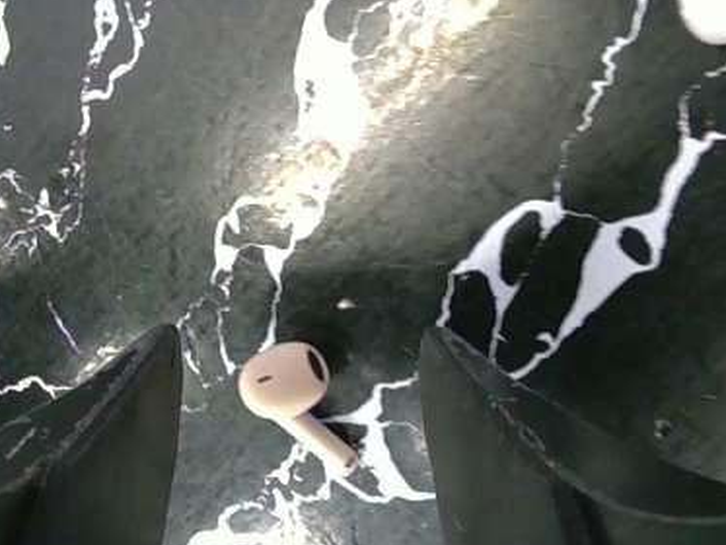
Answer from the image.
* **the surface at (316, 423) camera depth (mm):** 166
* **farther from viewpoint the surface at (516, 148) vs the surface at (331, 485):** surface at (331, 485)
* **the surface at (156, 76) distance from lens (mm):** 163
